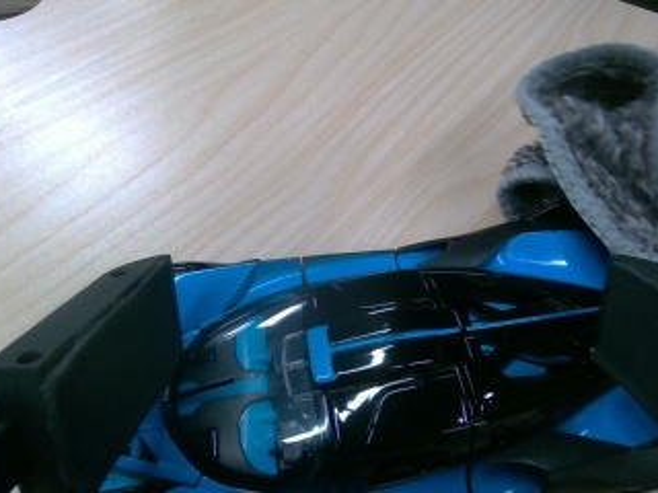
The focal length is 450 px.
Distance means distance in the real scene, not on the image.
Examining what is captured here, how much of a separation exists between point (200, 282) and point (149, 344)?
0.106 feet

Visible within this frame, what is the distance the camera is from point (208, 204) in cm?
15.6

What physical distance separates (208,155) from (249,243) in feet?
0.150

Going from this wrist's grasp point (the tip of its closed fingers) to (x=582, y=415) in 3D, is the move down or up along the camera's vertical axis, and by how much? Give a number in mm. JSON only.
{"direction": "down", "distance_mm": 26}

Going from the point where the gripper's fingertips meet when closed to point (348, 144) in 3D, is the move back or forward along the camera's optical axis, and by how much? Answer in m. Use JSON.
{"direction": "forward", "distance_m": 0.064}

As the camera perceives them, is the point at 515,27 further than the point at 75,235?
Yes

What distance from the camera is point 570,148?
11.2 cm

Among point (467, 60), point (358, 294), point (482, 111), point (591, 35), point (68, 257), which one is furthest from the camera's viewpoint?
point (591, 35)

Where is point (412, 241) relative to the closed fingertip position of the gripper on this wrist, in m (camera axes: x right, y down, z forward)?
(0.015, -0.009, 0.036)

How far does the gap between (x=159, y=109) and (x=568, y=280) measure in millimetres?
164

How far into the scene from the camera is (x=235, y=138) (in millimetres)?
177

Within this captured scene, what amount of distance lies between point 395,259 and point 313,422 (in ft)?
0.148

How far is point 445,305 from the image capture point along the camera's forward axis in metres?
0.096

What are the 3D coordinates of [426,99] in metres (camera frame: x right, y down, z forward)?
(0.044, -0.066, 0.197)

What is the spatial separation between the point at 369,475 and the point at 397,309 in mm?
33

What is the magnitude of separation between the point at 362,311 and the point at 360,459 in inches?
1.14

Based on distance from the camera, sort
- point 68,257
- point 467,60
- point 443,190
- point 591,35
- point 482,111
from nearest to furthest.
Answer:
point 68,257 < point 443,190 < point 482,111 < point 467,60 < point 591,35

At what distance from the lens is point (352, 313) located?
0.096m

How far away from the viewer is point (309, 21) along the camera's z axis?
23.3 centimetres

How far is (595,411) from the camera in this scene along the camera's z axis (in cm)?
8.4

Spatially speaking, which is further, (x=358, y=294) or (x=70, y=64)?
(x=70, y=64)

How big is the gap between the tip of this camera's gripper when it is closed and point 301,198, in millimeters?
57

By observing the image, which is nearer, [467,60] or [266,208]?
[266,208]

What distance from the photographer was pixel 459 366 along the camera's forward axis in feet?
0.287

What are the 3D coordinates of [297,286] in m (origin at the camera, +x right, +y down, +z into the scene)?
(-0.007, 0.010, 0.107)

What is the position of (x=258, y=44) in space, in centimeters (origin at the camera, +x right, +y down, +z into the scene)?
(-3.5, -9.9, 21.9)

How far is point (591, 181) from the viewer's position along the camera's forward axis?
11.0cm
